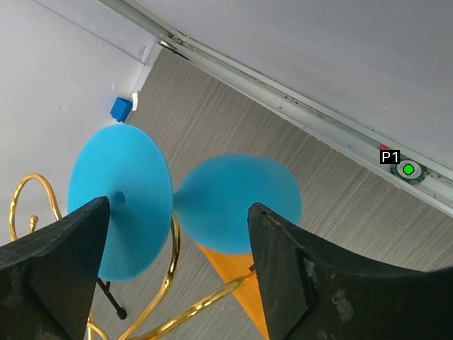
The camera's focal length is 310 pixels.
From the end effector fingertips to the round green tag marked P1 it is 15 inches.
